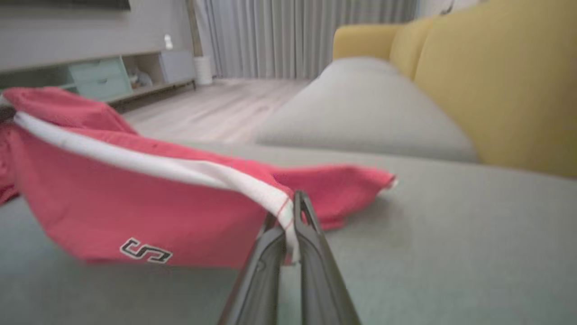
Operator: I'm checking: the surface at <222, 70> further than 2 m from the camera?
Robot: Yep
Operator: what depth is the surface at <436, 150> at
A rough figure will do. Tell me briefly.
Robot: Looks like 0.5 m.
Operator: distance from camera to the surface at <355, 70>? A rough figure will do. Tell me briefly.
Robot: The surface at <355, 70> sits about 1.5 m away.
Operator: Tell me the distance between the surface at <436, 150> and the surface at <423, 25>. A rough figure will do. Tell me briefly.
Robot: About 1.3 m apart.
